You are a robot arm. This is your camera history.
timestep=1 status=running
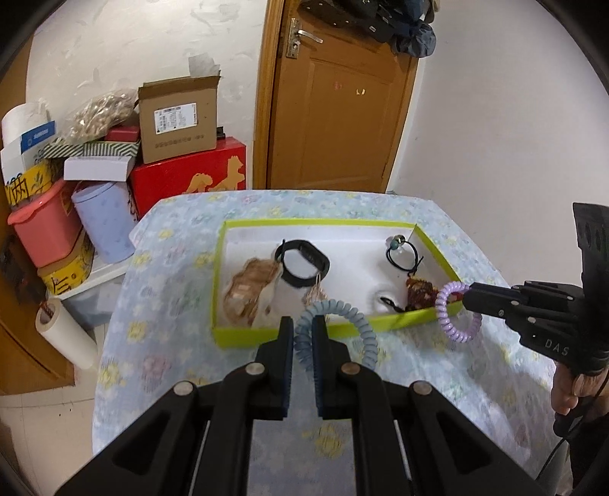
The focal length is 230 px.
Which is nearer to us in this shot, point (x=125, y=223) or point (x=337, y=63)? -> point (x=125, y=223)
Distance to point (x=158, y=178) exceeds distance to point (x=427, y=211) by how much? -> 14.6 cm
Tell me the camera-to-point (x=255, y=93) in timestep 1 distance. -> 71.8 cm
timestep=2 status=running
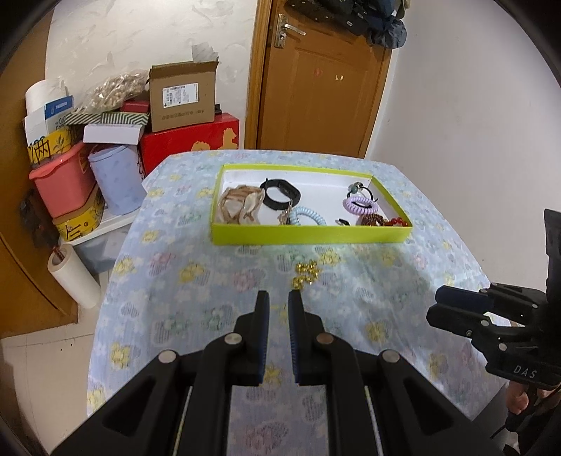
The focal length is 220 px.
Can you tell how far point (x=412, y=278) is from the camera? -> 24.3 cm
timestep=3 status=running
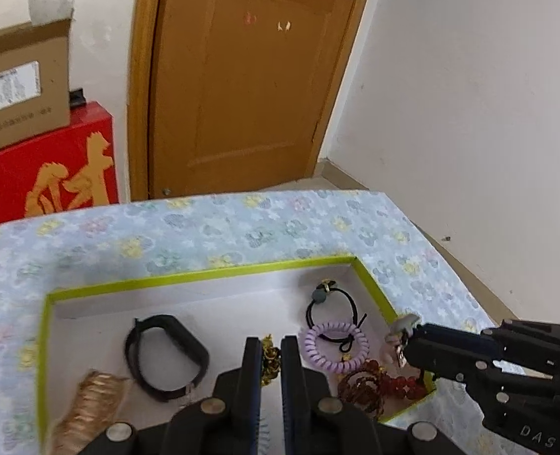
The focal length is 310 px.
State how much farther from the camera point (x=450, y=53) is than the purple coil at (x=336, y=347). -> 68.6 cm
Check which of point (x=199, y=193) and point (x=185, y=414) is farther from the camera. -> point (x=199, y=193)
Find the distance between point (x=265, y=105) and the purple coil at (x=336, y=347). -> 100.7 cm
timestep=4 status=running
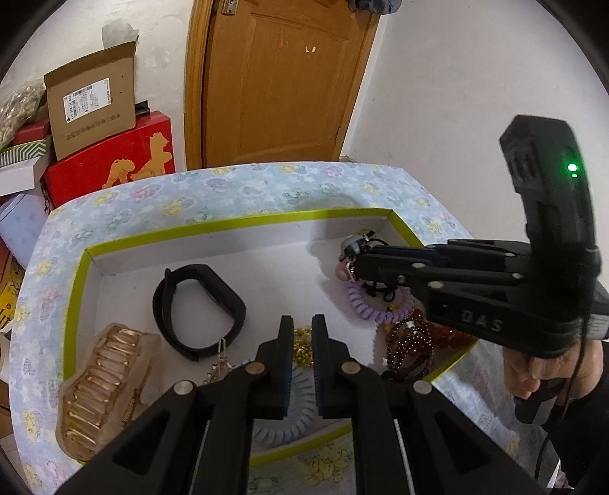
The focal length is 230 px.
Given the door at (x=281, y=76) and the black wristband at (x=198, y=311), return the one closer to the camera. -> the black wristband
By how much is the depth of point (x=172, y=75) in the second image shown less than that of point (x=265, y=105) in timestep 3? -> 57.3 cm
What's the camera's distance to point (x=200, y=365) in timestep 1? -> 17.3 cm
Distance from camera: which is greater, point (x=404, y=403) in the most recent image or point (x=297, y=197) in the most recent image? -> point (x=297, y=197) in the most recent image
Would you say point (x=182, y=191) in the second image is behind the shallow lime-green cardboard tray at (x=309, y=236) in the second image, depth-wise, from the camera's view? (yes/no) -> yes
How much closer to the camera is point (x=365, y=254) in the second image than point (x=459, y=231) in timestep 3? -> 86.5 cm
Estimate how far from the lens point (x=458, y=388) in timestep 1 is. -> 17.2 cm
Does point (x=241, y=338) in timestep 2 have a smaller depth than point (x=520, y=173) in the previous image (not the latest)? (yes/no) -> yes
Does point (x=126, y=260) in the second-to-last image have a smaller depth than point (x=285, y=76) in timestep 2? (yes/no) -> yes
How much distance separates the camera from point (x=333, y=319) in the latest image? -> 16.4 cm
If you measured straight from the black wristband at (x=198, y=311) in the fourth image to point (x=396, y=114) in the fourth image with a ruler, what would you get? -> 132.4 cm
